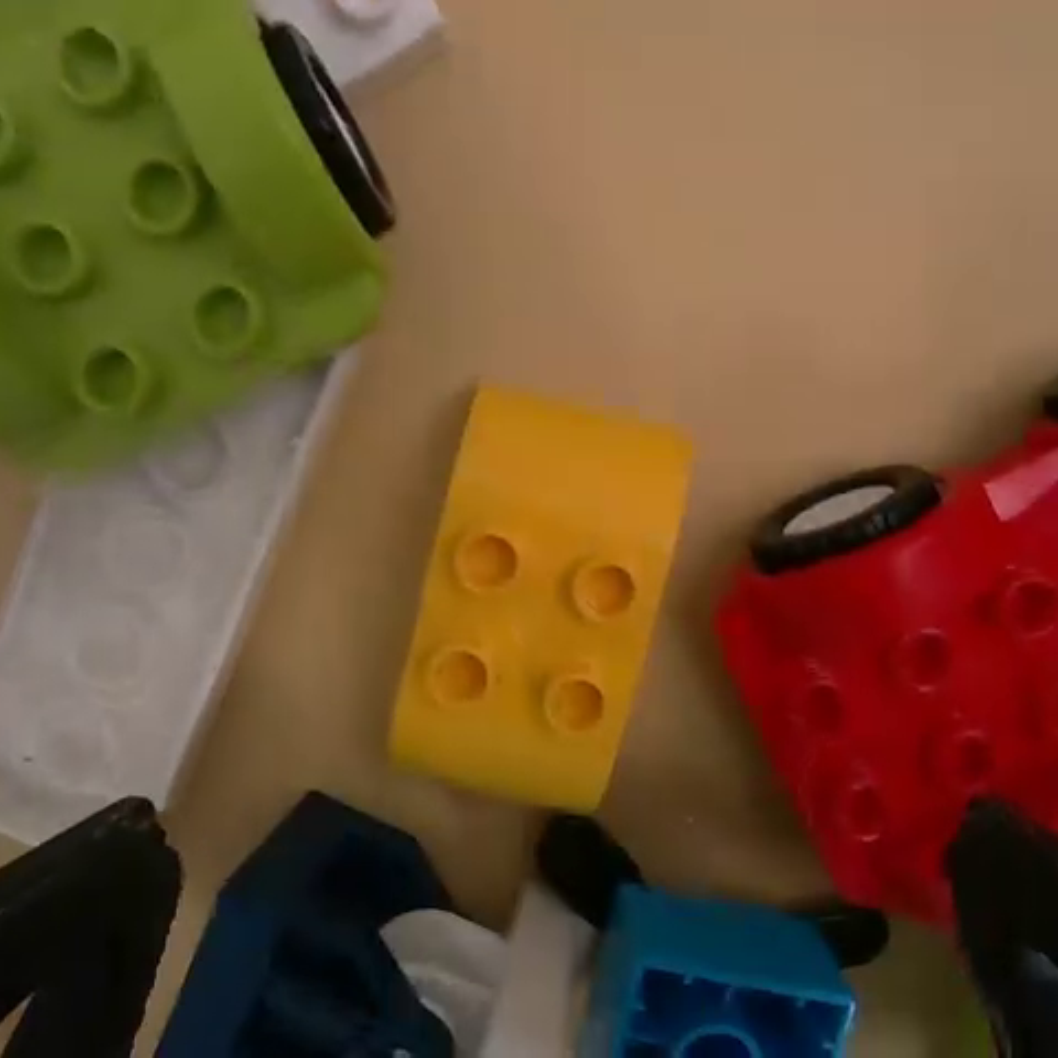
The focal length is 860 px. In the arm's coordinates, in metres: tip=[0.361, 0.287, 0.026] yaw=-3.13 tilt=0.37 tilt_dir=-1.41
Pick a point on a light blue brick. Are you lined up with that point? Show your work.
Light blue brick: pixel (721, 979)
Where the gripper would land: (567, 763)
Gap right in the image ≈ 0.021 m
Gap up in the image ≈ -0.025 m
Image right, in the arm's axes = (cos(yaw), sin(yaw)) = (cos(-3.13), sin(-3.13)) = (-1.000, -0.012)
Image up, in the arm's axes = (-sin(yaw), cos(yaw)) = (0.012, -1.000)
Move = gap right × image right + gap up × image up = 0.021 × (-1.000, -0.012) + (-0.025) × (0.012, -1.000) = (-0.021, 0.025) m
Target = tip + move = (0.361, 0.287) + (-0.021, 0.025) = (0.340, 0.312) m
Distance to move = √((-0.021)² + 0.025²) = 0.033 m
Lined up (within 0.02 m)? 0.033 ≥ 0.02, so no
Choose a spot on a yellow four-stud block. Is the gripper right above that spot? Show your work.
Yellow four-stud block: pixel (545, 598)
Where the gripper would land: (567, 763)
Gap right in the image ≈ -0.003 m
Gap up in the image ≈ 0.024 m
Image right, in the arm's axes = (cos(yaw), sin(yaw)) = (cos(-3.13), sin(-3.13)) = (-1.000, -0.012)
Image up, in the arm's axes = (-sin(yaw), cos(yaw)) = (0.012, -1.000)
Move = gap right × image right + gap up × image up = -0.003 × (-1.000, -0.012) + 0.024 × (0.012, -1.000) = (0.003, -0.024) m
Target = tip + move = (0.361, 0.287) + (0.003, -0.024) = (0.364, 0.263) m
Distance to move = √(0.003² + (-0.024)²) = 0.024 m
Lined up (within 0.02 m)? 0.024 ≥ 0.02, so no
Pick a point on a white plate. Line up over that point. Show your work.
White plate: pixel (139, 598)
Where the gripper would land: (567, 763)
Gap right in the image ≈ -0.063 m
Gap up in the image ≈ 0.023 m
Image right, in the arm's axes = (cos(yaw), sin(yaw)) = (cos(-3.13), sin(-3.13)) = (-1.000, -0.012)
Image up, in the arm's axes = (-sin(yaw), cos(yaw)) = (0.012, -1.000)
Move = gap right × image right + gap up × image up = -0.063 × (-1.000, -0.012) + 0.023 × (0.012, -1.000) = (0.063, -0.022) m
Target = tip + move = (0.361, 0.287) + (0.063, -0.022) = (0.424, 0.265) m
Distance to move = √(0.063² + (-0.022)²) = 0.067 m
Lined up to begin with (within 0.02 m)? 0.067 ≥ 0.02, so no
